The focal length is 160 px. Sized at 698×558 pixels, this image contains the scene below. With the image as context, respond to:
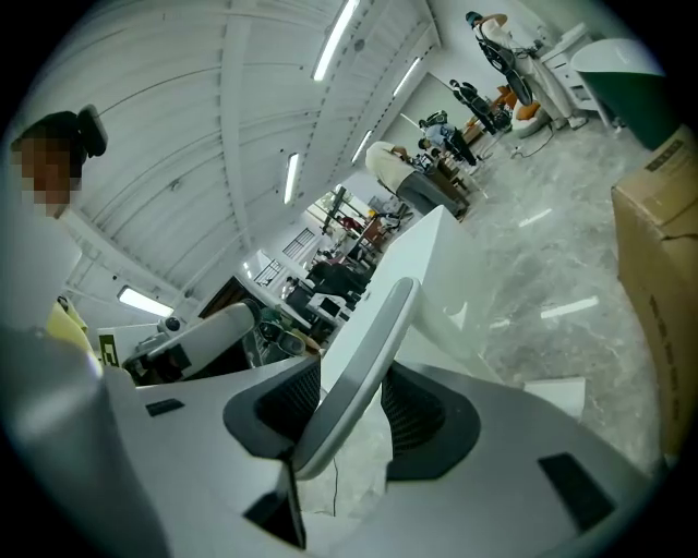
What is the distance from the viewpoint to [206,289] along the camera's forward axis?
9.226ft

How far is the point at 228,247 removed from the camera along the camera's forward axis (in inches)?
117.92

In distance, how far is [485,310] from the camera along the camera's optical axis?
0.86m

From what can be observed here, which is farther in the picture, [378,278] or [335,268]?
[335,268]

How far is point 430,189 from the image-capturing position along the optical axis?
68.16 inches

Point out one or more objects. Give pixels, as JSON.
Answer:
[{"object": "handle", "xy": [365, 361]}]

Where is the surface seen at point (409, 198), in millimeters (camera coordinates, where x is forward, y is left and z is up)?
(1898, -743, 991)

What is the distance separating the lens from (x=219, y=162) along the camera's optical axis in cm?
153.6

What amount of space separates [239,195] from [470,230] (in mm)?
3153

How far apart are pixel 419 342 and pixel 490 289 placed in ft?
2.60

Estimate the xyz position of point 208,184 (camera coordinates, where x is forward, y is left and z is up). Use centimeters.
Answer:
(162.5, 189.9, 124.4)

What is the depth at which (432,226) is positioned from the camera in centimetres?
102.4

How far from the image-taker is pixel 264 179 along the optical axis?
2.56 metres

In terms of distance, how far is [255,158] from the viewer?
200.8cm

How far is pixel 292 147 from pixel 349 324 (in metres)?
3.26

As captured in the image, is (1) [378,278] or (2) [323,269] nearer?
(1) [378,278]

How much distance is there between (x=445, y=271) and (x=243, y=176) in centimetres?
296.0
